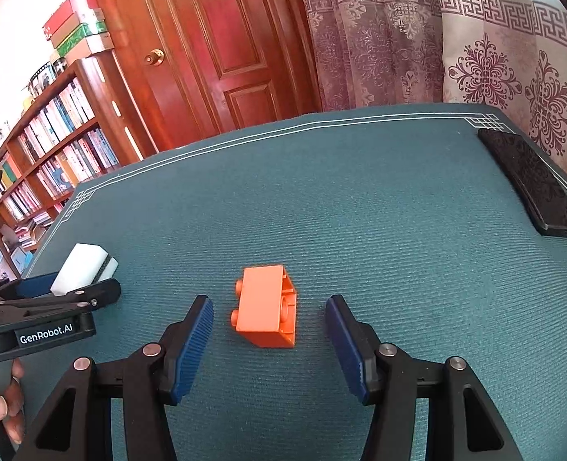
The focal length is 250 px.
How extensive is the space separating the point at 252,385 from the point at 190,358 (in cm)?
4.8

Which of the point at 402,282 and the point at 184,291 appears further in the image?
the point at 184,291

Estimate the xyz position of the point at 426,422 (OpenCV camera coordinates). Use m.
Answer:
(0.067, 0.085, 0.074)

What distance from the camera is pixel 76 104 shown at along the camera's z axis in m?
0.69

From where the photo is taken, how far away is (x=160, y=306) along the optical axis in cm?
15.2

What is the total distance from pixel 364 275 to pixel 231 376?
0.09 meters

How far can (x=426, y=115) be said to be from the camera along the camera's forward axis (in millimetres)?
263

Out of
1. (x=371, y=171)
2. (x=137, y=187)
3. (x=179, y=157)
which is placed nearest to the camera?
(x=371, y=171)

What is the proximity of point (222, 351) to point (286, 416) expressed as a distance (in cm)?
5.0

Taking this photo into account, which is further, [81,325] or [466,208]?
[466,208]

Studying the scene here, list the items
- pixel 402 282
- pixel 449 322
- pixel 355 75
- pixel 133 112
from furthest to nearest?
1. pixel 133 112
2. pixel 355 75
3. pixel 402 282
4. pixel 449 322

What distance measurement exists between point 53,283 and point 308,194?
0.786 ft

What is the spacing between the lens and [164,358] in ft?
0.22

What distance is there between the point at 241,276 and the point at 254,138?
202mm

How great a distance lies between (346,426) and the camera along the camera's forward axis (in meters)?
0.08

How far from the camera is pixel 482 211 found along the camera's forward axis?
0.478ft

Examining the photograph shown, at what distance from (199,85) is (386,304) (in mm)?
998

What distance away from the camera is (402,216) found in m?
0.16

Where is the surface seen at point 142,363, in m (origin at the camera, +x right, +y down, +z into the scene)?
(-0.044, 0.042, 0.062)

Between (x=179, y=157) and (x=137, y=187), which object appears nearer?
(x=137, y=187)

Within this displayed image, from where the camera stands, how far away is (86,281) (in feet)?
0.49

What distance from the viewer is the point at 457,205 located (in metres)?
0.16

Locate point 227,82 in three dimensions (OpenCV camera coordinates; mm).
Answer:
(-206, -568, 824)
